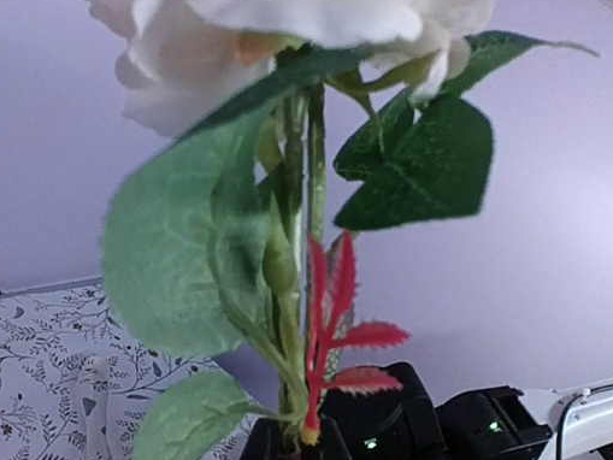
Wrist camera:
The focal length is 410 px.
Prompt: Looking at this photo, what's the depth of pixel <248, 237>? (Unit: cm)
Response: About 8.2 centimetres.

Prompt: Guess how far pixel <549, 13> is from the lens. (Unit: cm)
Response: About 54.7 centimetres.

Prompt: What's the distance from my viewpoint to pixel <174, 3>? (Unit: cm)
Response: Close to 6.5 centimetres.

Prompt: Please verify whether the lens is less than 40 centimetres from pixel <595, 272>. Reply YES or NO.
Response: NO

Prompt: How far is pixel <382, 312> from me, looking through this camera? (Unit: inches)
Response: 25.3 inches from the camera.

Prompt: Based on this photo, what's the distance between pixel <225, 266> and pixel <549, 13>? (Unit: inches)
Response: Somewhere around 29.0 inches.

